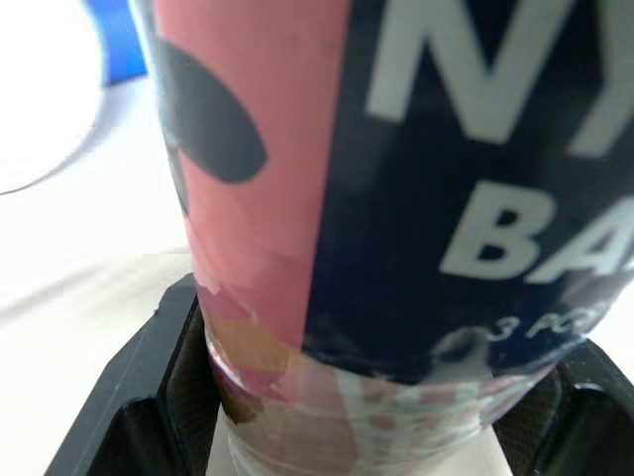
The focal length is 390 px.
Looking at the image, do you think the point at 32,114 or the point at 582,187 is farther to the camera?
the point at 32,114

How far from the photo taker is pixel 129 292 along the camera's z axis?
0.13 metres

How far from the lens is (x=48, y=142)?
0.536 feet

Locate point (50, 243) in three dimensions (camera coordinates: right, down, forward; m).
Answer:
(-0.100, 0.002, 0.143)

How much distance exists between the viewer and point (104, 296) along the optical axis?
12.4 cm

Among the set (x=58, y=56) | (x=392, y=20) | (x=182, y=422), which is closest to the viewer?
(x=392, y=20)

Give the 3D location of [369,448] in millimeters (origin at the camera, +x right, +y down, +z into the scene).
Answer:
(8, 33, 60)

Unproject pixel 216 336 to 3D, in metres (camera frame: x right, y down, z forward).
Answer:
(-0.016, 0.015, 0.060)

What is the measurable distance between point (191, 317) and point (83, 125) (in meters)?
0.14

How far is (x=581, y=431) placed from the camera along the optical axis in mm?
60

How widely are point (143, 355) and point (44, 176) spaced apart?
150 mm

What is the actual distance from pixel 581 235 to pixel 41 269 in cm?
15.4

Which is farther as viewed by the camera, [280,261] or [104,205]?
[104,205]

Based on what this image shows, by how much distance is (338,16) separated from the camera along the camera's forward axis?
34mm

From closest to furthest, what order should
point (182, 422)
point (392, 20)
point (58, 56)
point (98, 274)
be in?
1. point (392, 20)
2. point (182, 422)
3. point (98, 274)
4. point (58, 56)

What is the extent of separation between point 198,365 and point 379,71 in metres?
0.06

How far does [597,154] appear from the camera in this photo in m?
0.04

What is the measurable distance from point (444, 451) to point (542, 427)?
0.02 metres

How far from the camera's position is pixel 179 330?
0.06 m

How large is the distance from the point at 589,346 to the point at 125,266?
0.13 meters

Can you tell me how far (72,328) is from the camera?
0.374ft

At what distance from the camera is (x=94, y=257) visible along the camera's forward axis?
138 mm

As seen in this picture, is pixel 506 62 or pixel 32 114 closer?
pixel 506 62
